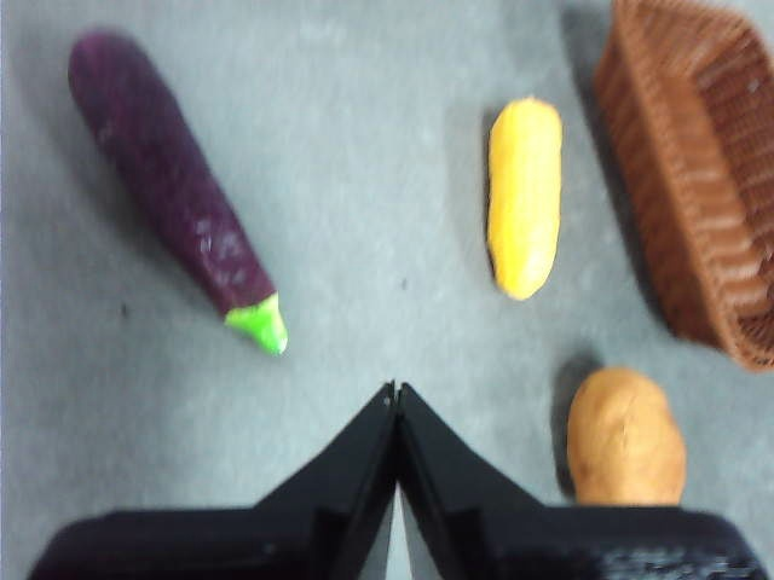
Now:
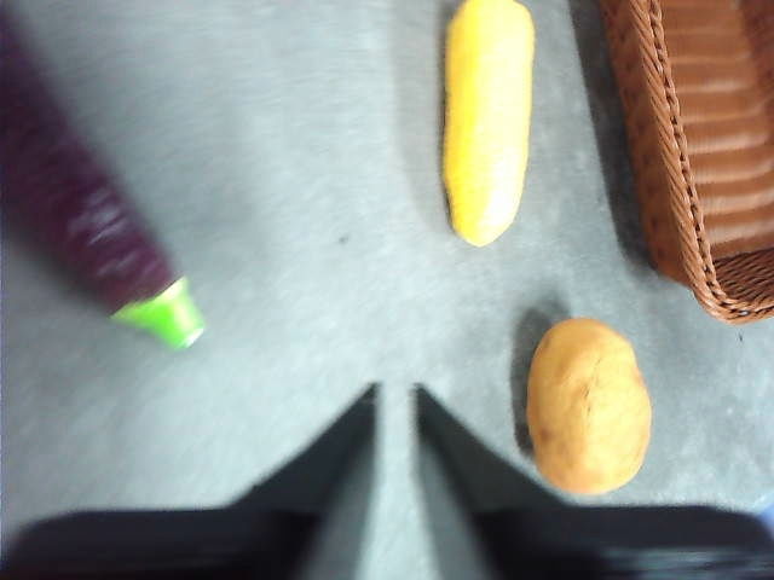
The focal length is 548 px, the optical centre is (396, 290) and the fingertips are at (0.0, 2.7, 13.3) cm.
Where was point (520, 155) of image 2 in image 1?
[552, 225]
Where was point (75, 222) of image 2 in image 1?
[207, 241]
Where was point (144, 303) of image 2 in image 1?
[251, 309]
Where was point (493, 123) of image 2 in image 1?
[530, 198]
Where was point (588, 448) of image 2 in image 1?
[626, 479]
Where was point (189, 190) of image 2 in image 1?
[285, 235]
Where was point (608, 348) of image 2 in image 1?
[641, 390]
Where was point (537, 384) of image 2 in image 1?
[576, 424]
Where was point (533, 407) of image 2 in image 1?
[573, 445]
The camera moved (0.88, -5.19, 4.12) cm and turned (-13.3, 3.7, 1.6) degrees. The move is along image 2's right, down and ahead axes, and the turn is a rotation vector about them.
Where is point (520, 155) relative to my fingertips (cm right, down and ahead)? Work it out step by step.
In image 1: (552, 225)
Lens distortion: small
With the camera's turn undone = (552, 225) rotated by (13.3, -3.7, -1.6) degrees = (518, 88)
Shift in y = 88 − 155 = -67 px
Pixels from centre = 88 − 290 = -202 px
Depth = (focal length × move down − pixels from centre × move ahead) / shift = (548 × (-5.19) − (-202) × 4.12) / (-67) = (-2844.12 − (-832.24)) / (-67) = -2011.88 / (-67) = 30.0 cm
Right of the camera = (x − centre x) × depth / focal length = (520 − 396) × 30.0 / 548 = 6.8 cm
Down from the camera = (y − centre y) × depth / focal length = (155 − 290) × 30.0 / 548 = -7.4 cm
From the fingertips = (right, down, depth) − fingertips = (6.8, -7.4, 30.0) − (0.0, 2.7, 13.3) = (6.8, -10.1, 16.7) cm
Is that point where the fingertips would close? no
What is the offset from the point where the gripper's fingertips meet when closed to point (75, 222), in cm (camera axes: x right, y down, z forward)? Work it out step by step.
In image 1: (207, 241)
Lens distortion: small
With the camera's turn undone = (207, 241) rotated by (13.3, -3.7, -1.6) degrees = (153, 111)
Shift in y = 111 − 222 = -111 px
Pixels from centre = 111 − 290 = -179 px
Depth = (focal length × move down − pixels from centre × move ahead) / shift = (548 × (-5.19) − (-179) × 4.12) / (-111) = (-2844.12 − (-737.48)) / (-111) = -2106.64 / (-111) = 19.0 cm
Right of the camera = (x − centre x) × depth / focal length = (75 − 396) × 19.0 / 548 = -11.1 cm
Down from the camera = (y − centre y) × depth / focal length = (222 − 290) × 19.0 / 548 = -2.4 cm
From the fingertips = (right, down, depth) − fingertips = (-11.1, -2.4, 19.0) − (0.0, 2.7, 13.3) = (-11.1, -5.1, 5.7) cm
Is that point where the fingertips would close? no
